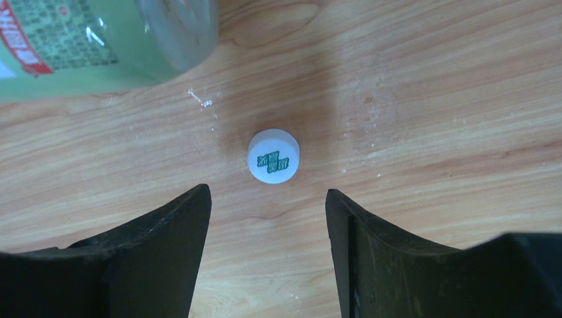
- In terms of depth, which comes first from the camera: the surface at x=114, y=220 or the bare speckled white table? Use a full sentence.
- I'd need a view that shows the bare speckled white table, and this one doesn't.
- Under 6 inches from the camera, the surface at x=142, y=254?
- yes
